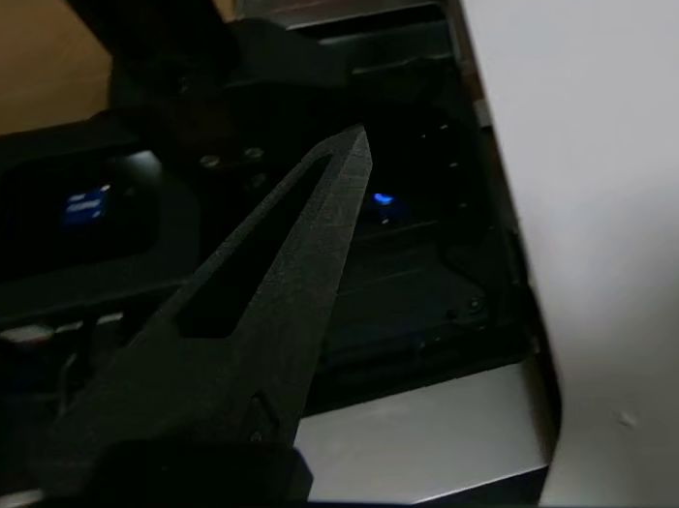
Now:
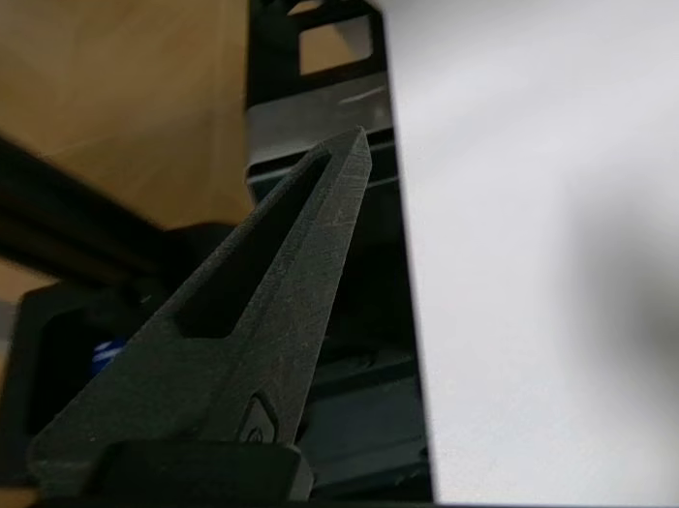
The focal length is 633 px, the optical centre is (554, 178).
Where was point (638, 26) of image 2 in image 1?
out of view
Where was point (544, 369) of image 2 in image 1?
[631, 160]
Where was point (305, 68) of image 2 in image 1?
out of view
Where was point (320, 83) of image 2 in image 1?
out of view
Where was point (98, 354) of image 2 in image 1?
[74, 204]
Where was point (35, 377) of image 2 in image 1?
out of view
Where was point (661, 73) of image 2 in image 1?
out of view
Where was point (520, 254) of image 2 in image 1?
[594, 65]
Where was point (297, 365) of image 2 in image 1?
on the gripper
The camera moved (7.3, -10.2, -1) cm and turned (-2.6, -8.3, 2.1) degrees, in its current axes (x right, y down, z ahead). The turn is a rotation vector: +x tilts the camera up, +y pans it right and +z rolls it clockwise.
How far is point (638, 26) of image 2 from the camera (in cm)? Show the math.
Same point in image 1: out of view, so can't triangulate
Depth ≈ 34.7 cm
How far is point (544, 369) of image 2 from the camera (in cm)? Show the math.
Same point in image 1: (631, 160)
Lens distortion: small
With the camera's turn undone = (631, 160) rotated by (2.6, 8.3, -2.1) degrees = (725, 126)
Disparity in y = 126 - 369 = -243 px
Pixels from centre = 126 - 178 = -52 px
Depth = (focal length × move down - pixels from centre × move ahead) / disparity = (633 × (-10.2) - (-52) × (-1)) / (-243) = (-6456.6 - 52) / (-243) = -6508.6 / (-243) = 26.8 cm
